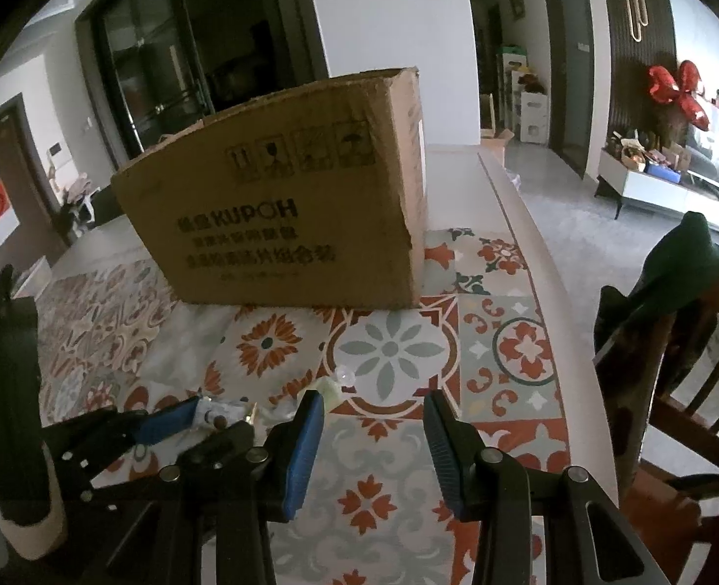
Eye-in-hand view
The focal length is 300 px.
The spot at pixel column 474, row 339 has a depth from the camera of 7 in.
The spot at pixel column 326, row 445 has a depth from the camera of 6 in.
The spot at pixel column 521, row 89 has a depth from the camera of 95 in.
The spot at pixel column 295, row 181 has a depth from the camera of 6 in.
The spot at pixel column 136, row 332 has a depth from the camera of 10 in.
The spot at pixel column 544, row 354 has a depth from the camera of 6 in.
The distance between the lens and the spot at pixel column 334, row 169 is 6 in.
